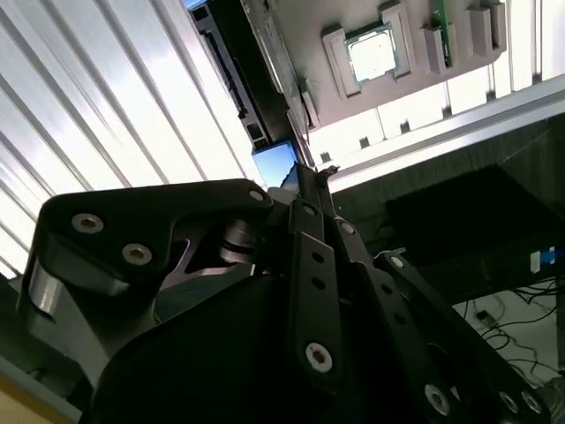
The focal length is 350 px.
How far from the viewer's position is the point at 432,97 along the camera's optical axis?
0.313 metres

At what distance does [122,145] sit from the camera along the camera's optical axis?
33.6 centimetres

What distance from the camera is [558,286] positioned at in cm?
136.7

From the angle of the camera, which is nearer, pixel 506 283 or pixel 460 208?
pixel 506 283

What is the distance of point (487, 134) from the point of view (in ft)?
1.091

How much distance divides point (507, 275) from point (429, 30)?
1020mm

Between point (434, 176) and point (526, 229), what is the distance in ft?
1.208

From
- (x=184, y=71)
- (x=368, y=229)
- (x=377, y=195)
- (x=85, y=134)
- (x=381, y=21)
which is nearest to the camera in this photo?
(x=381, y=21)

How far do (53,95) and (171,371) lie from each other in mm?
337

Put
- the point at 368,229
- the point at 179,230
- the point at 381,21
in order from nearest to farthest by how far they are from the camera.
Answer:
the point at 179,230
the point at 381,21
the point at 368,229

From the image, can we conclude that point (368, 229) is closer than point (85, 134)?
No

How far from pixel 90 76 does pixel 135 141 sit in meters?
0.066

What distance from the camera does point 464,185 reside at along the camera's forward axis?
1.229 metres

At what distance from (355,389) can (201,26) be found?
0.471 ft

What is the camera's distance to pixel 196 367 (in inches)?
2.38

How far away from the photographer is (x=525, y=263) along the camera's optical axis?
39.91 inches

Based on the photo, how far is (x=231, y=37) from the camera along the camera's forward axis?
0.481 ft

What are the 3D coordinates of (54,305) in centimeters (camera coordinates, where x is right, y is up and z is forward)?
(-4.9, -2.1, 7.5)

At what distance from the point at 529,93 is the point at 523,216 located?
87.0 centimetres

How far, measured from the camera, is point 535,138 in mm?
1194

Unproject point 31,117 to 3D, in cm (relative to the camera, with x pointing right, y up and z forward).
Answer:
(-23.1, 8.6, 31.9)

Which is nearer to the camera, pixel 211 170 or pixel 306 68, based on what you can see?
pixel 306 68

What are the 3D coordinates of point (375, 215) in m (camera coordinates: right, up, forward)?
(0.369, -0.019, 1.370)
